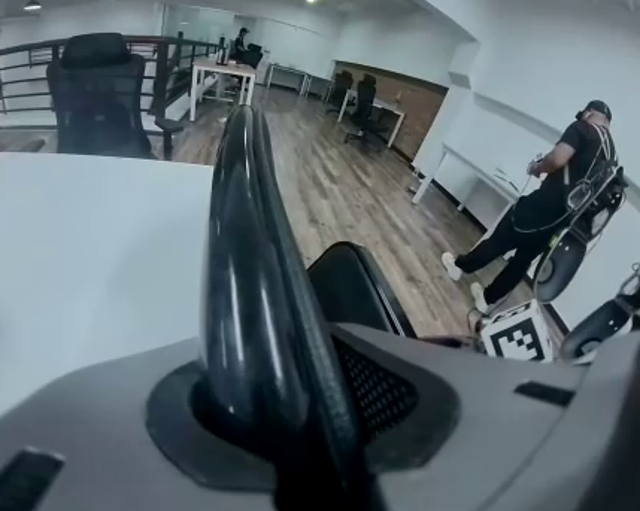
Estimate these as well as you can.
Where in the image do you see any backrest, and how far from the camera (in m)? [99, 102], 0.64 m
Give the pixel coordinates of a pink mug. no pink mug in this image
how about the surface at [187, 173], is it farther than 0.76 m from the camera no
